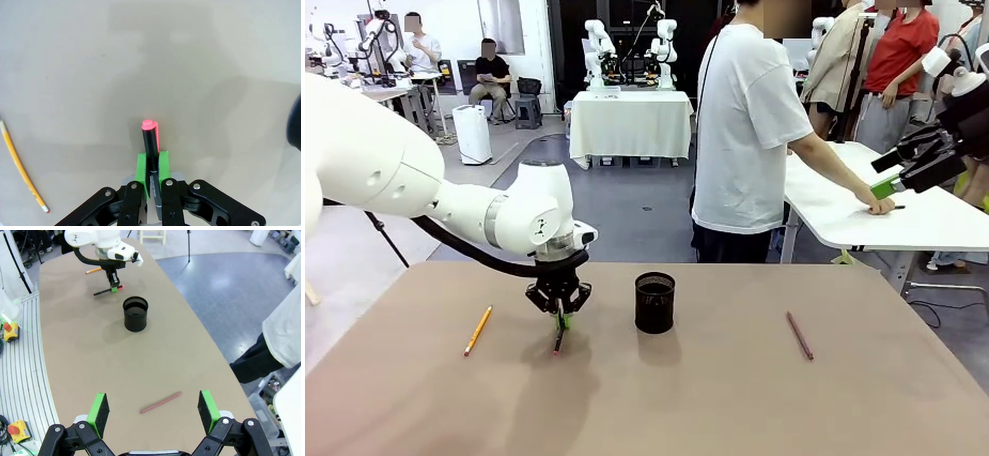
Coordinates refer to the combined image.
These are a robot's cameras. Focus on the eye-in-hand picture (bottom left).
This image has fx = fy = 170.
Prompt: Distance of the reddish-brown pen at column 160, row 403 from the lens? Report lengths in meters. Answer in JSON.
Response: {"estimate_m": 0.50}

Prompt: what is distance of the surface at column 155, row 254 to the camera
Report lengths in meters. Answer in JSON.
Response: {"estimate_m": 2.34}

Prompt: Depth ordering question: the surface at column 232, row 324 in front of the surface at column 248, row 278 relative to the camera? Answer in JSON.
Response: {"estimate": true}

Prompt: Any idea how far the surface at column 155, row 254 is from the reddish-brown pen at column 160, row 403? Report lengths in meters. Answer in JSON.
Response: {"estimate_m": 2.45}

Prompt: The surface at column 279, row 251 and the surface at column 36, row 273: distance? Report lengths in meters. Answer in JSON.
Response: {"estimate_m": 5.96}

Prompt: What depth would a depth sensor at the camera report for the surface at column 36, row 273? Report lengths in meters. Answer in JSON.
Response: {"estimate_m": 2.04}

